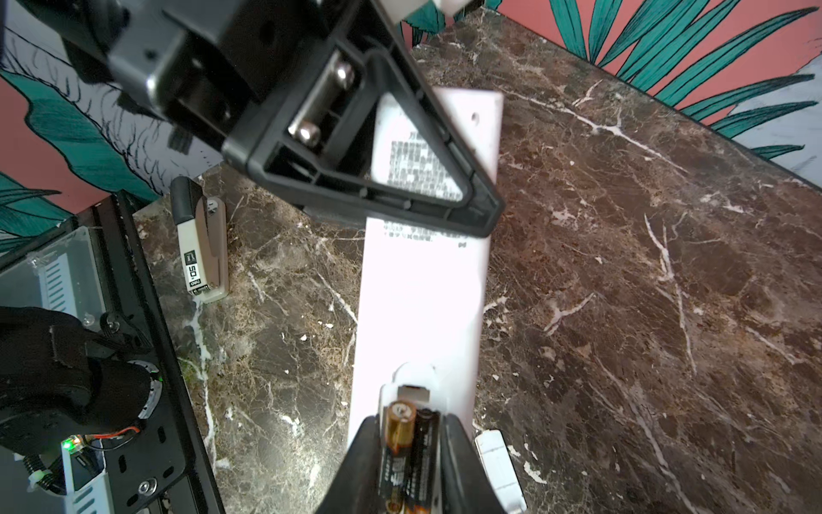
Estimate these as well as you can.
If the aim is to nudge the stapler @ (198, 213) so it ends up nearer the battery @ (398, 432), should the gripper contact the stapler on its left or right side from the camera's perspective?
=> left
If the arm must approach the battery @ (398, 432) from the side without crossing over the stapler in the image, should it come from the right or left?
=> right
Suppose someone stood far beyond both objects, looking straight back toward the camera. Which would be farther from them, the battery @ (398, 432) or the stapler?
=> the battery
